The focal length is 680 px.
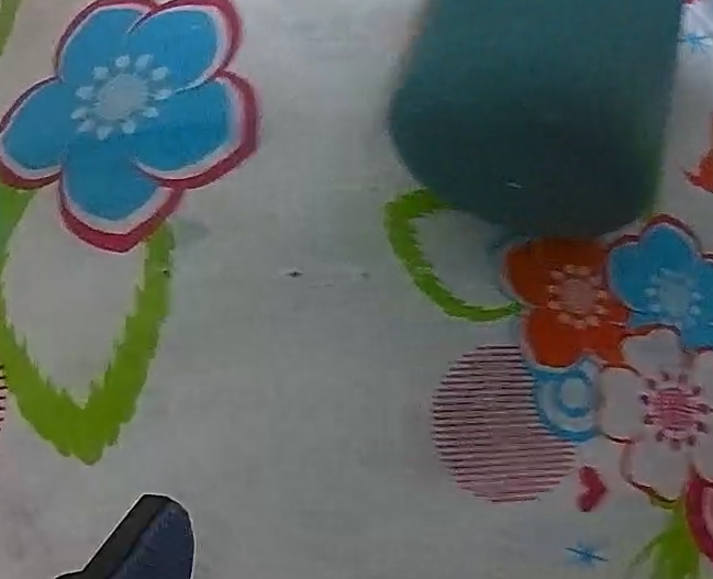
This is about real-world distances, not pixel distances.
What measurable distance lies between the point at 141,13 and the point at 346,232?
11.0cm

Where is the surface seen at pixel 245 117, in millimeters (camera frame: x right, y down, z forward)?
(-33, -49, 188)

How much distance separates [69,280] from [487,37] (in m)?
0.122

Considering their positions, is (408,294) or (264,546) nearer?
(264,546)

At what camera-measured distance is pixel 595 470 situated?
150mm

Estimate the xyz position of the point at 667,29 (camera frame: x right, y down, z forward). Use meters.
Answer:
(0.078, -0.068, 0.151)

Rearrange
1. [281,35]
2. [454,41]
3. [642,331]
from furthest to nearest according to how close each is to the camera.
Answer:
[281,35] > [642,331] > [454,41]

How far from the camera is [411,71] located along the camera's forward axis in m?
0.142

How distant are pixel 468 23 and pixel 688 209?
8.7 centimetres

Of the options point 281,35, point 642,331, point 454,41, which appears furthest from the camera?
point 281,35

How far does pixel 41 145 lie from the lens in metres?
0.187

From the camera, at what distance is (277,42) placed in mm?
199

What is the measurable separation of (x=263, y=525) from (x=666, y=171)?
0.147 m

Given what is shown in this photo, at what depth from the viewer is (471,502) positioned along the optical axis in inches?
5.85

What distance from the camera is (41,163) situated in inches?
7.28

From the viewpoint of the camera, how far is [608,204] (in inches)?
5.74

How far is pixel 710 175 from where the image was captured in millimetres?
180

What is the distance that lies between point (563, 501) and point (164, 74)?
0.166 meters

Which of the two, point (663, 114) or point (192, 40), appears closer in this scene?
point (663, 114)

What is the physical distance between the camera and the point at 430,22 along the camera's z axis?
148 mm

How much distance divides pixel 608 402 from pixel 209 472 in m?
0.098

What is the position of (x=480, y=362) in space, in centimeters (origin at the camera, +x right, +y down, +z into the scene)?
(3.0, 1.8, 16.1)

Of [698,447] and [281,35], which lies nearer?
[698,447]
